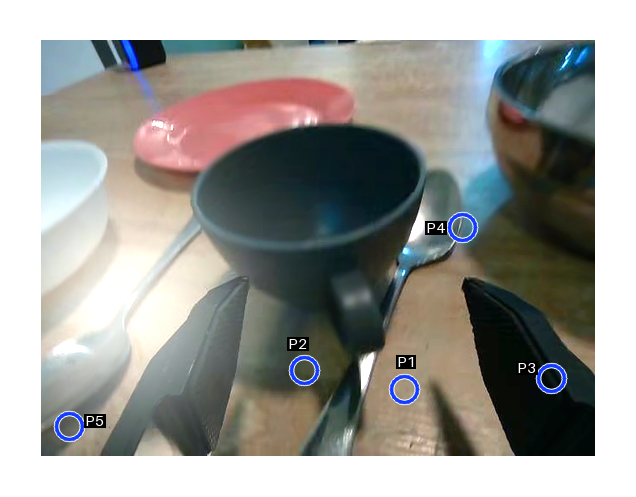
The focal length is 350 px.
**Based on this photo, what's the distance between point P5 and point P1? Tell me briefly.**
13.4 cm or so.

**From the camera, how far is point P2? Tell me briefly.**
Around 14.6 cm.

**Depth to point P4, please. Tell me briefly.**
19.9 cm or so.

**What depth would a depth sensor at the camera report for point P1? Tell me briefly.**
That's 13.1 cm.

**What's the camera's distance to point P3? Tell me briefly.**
Close to 6.7 cm.

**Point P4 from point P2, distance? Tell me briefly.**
The distance is about 12.0 cm.

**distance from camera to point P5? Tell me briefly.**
It's roughly 14.0 cm from the lens.

